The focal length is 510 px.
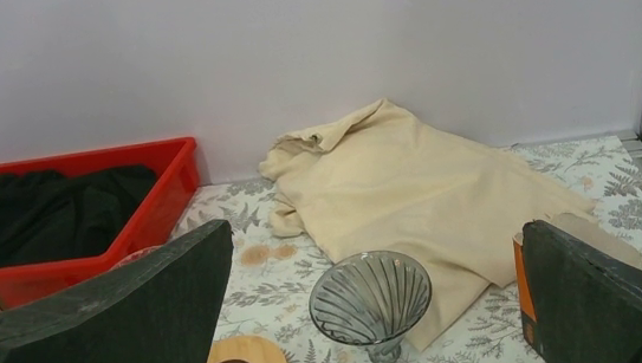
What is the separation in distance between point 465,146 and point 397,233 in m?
0.206

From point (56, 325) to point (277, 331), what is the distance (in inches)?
19.64

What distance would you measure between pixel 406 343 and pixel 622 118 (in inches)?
19.33

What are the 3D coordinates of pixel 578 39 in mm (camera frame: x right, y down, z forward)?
(352, -194, 657)

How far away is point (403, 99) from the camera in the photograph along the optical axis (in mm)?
751

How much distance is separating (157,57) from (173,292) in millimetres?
719

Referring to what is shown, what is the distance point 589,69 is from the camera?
0.677 metres

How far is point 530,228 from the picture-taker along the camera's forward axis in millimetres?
138

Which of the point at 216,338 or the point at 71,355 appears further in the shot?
the point at 216,338

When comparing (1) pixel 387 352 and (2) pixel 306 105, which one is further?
(2) pixel 306 105

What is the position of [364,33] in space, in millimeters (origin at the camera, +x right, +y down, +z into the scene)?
(62, -205, 701)

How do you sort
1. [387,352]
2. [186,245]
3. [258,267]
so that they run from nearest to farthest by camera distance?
1. [186,245]
2. [387,352]
3. [258,267]

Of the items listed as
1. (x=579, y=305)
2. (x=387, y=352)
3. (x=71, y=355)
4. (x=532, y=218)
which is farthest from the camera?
(x=532, y=218)

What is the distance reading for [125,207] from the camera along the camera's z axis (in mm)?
728

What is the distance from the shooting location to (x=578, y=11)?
25.08 inches

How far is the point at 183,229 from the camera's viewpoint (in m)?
0.766

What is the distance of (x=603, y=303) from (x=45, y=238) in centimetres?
75.1

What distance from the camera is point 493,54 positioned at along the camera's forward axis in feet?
2.261

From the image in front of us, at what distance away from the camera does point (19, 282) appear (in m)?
0.650

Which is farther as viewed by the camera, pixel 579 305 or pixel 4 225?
pixel 4 225

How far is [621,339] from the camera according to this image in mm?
85

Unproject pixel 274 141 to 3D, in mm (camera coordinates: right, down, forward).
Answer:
(-70, -64, 826)

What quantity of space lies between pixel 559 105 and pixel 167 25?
57.6cm
